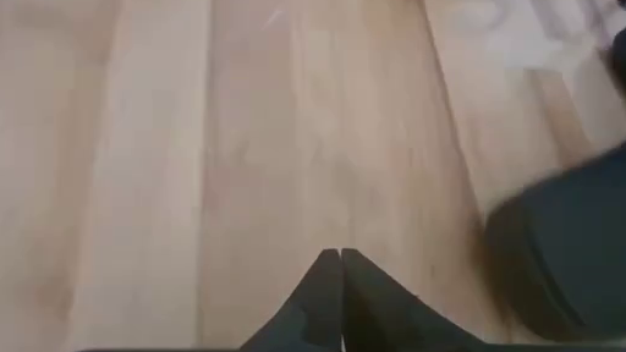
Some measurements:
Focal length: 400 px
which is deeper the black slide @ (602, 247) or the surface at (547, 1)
The surface at (547, 1)
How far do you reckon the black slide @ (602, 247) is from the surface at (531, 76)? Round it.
About 13 cm
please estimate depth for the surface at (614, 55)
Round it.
About 29 cm
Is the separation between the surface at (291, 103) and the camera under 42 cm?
Yes
